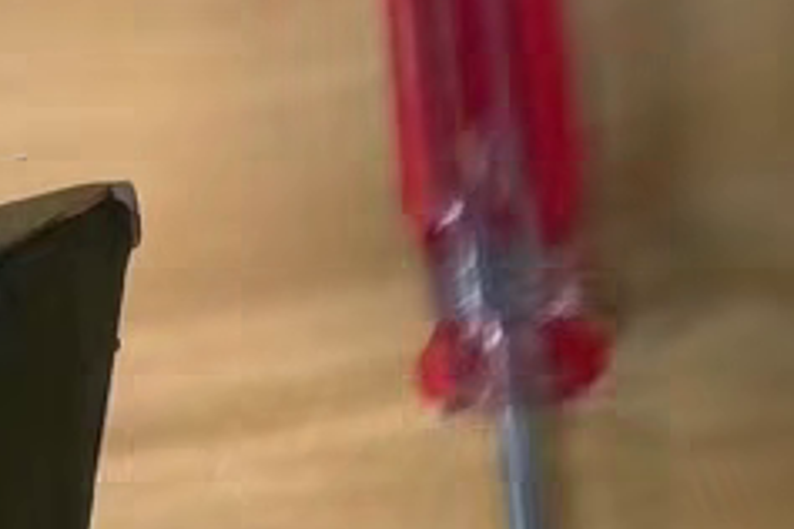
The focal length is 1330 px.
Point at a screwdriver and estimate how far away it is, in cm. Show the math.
Pixel: (490, 138)
Opposite edges: (434, 328), (591, 312)
Span in pixels = √((591 − 434)² + (328 − 312)²) = 158 px
True span ≈ 1.9 cm
Distance from the camera = focal length × true span ÷ span in pixels = 1330 × 1.9 ÷ 158 = 16.0 cm
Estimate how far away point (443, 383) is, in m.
0.156
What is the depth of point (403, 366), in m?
0.164
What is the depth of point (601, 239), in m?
0.165
